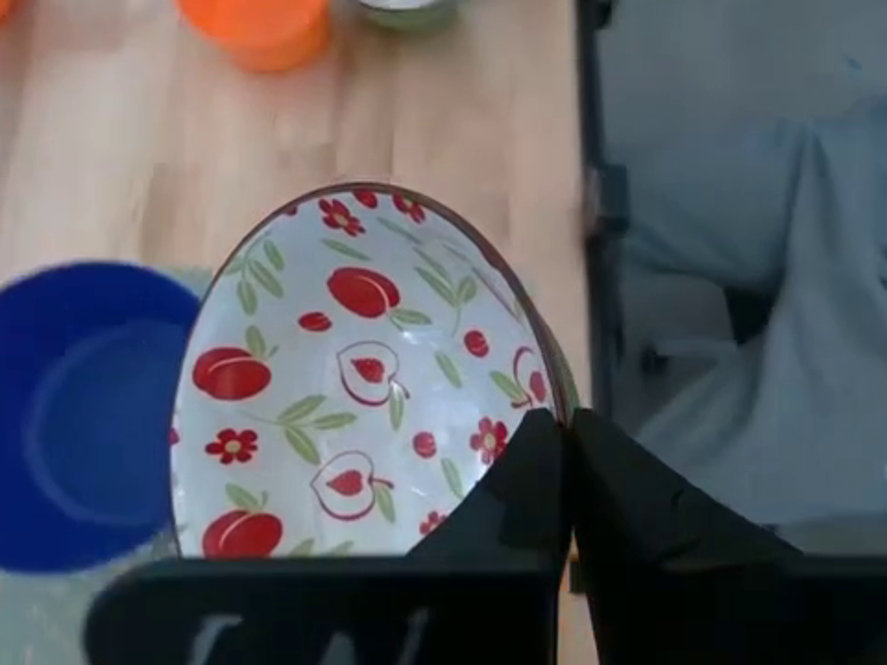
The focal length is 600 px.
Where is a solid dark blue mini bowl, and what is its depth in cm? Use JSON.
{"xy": [50, 375], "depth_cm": 26.3}
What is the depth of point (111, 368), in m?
0.272
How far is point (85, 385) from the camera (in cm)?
26.9
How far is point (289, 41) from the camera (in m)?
0.459
